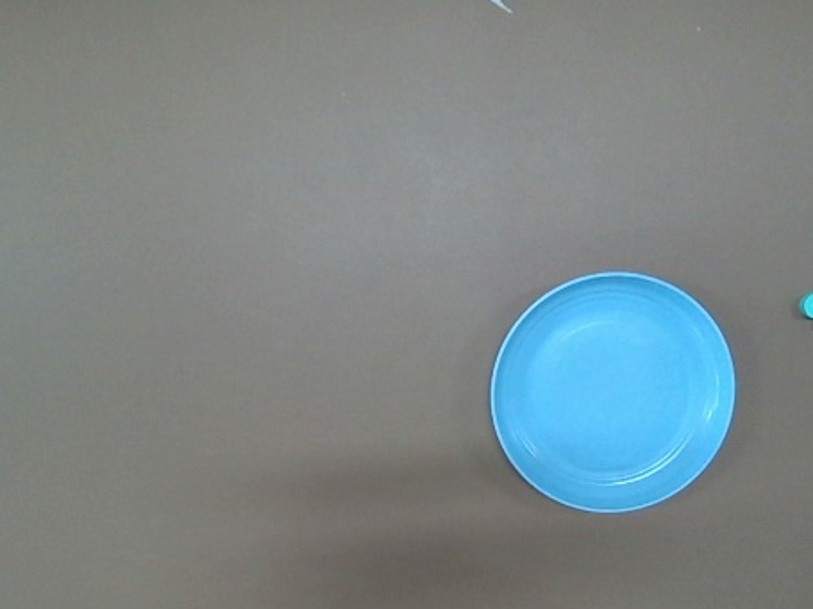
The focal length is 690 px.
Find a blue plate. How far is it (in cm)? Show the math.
Position in the image: (613, 374)
Edges: (492, 392), (733, 392)
Span in the image = 733 − 492 = 241 px
True span ≈ 19.4 cm
Depth = focal length × true span ÷ span in the image = 690 × 19.4 ÷ 241 = 55.5 cm
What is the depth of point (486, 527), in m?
0.600
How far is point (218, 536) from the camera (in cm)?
60.7
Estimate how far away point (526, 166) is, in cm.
55.8
